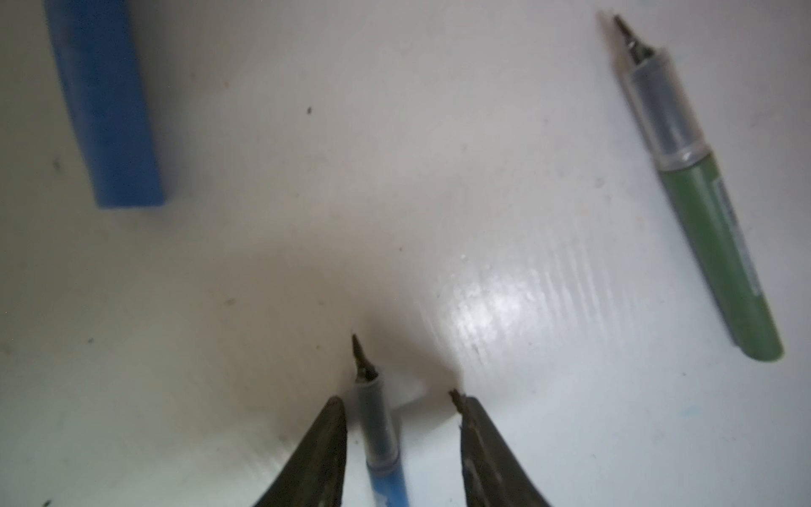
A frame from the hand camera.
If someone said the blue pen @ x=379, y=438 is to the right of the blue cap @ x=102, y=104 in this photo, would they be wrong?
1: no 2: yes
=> 1
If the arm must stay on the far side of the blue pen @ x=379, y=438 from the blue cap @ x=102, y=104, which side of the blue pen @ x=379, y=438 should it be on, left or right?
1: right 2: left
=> 1
